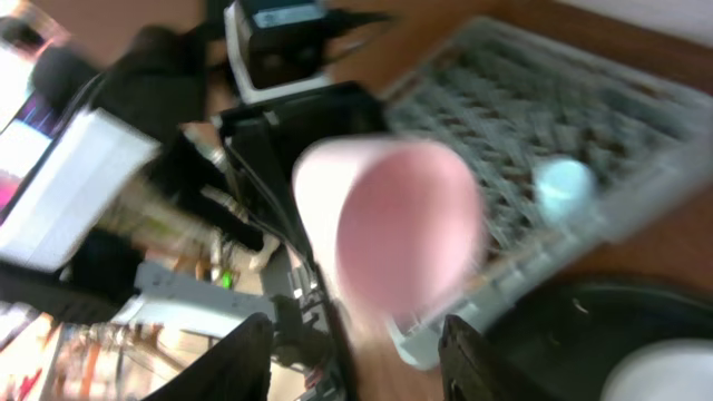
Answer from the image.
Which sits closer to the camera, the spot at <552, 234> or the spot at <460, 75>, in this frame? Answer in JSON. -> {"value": "spot at <552, 234>"}
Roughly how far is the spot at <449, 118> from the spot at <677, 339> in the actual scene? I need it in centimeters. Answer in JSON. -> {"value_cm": 50.4}
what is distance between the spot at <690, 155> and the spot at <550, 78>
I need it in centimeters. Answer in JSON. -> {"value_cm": 28.1}
